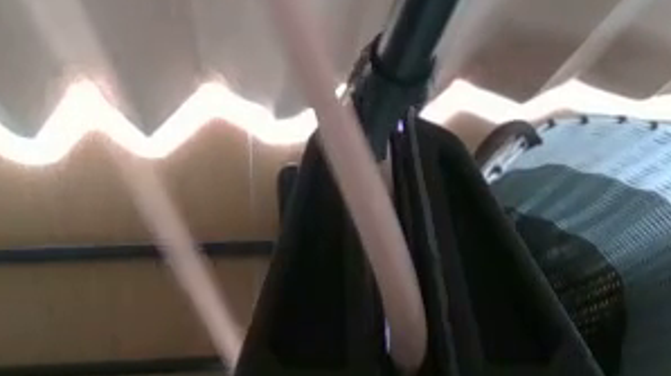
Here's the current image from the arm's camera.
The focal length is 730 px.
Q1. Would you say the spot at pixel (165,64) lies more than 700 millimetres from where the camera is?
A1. Yes.

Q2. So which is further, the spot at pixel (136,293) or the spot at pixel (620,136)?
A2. The spot at pixel (136,293).

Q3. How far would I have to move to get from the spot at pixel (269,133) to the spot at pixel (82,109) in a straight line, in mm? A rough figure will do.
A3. 262 millimetres.

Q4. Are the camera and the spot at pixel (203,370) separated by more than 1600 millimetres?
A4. No.

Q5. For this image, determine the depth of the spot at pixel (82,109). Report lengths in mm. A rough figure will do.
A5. 1002 millimetres.

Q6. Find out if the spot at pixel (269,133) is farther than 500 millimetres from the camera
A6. Yes.

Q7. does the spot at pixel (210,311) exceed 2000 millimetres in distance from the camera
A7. No.

